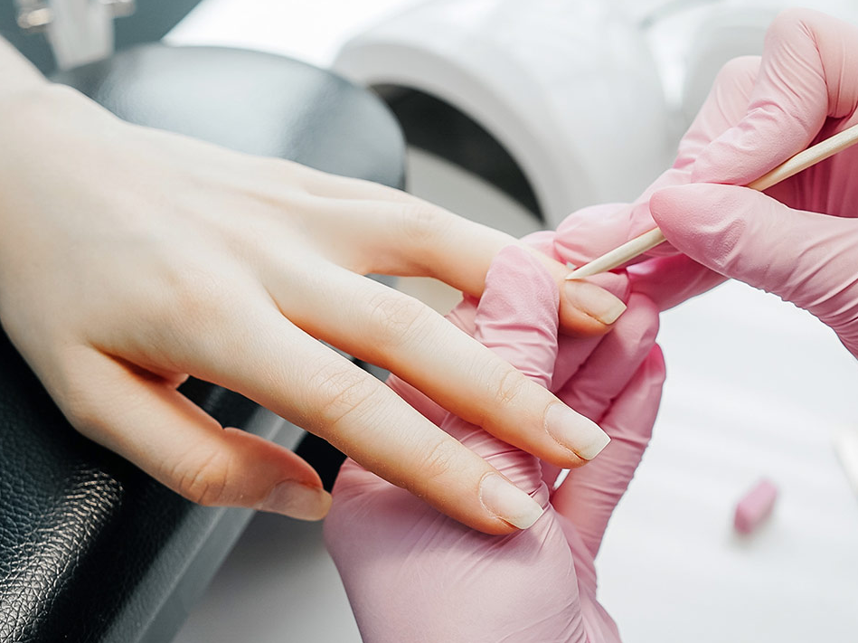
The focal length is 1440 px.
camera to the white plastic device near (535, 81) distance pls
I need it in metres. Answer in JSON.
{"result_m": 0.595}

